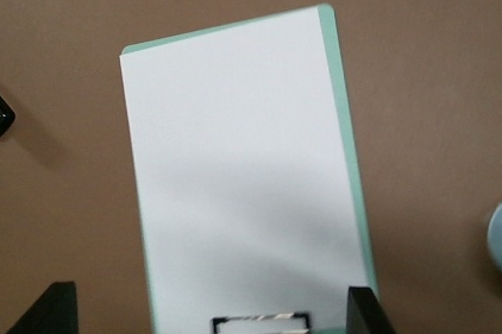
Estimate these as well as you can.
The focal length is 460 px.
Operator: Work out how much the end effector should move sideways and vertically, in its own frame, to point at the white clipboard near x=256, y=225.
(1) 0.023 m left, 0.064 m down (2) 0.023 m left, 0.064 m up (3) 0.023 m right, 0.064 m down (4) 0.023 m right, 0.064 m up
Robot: 3
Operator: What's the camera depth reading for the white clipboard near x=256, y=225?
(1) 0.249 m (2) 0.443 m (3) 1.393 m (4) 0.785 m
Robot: 2
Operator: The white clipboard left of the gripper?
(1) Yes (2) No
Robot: 2
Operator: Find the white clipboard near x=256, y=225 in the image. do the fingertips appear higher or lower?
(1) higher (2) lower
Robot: 2
